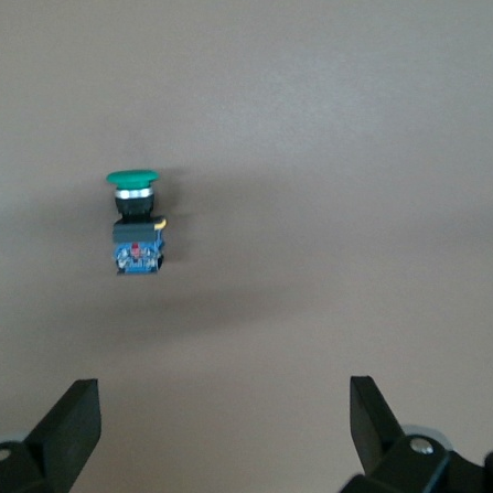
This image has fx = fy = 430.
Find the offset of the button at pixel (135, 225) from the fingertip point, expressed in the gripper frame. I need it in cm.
left: 7.8 centimetres, up: 4.4 centimetres, forward: 17.2 centimetres
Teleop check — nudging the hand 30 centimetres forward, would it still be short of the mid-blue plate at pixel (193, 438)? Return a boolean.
mid-blue plate not found
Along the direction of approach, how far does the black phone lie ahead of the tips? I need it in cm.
no black phone visible
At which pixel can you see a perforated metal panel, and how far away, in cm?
not in frame
